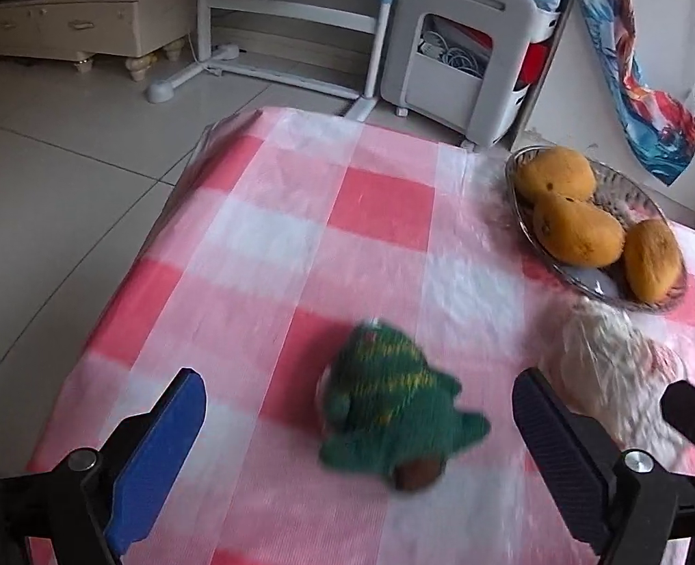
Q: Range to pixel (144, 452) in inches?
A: 3
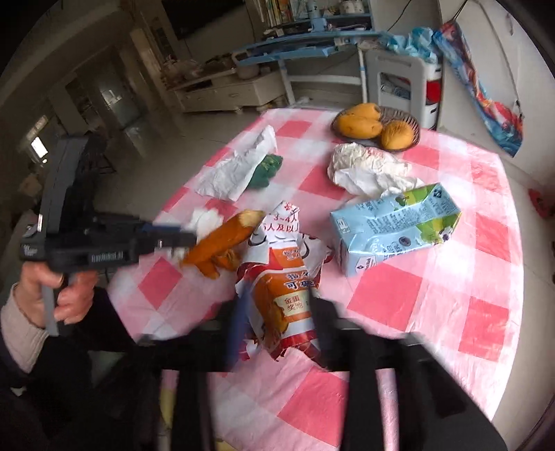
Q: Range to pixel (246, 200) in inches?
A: 11
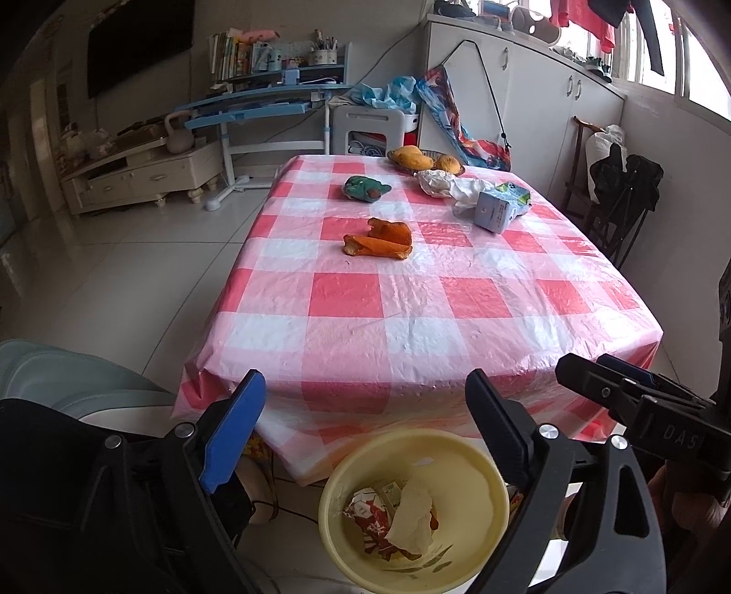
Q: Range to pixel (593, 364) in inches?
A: 4
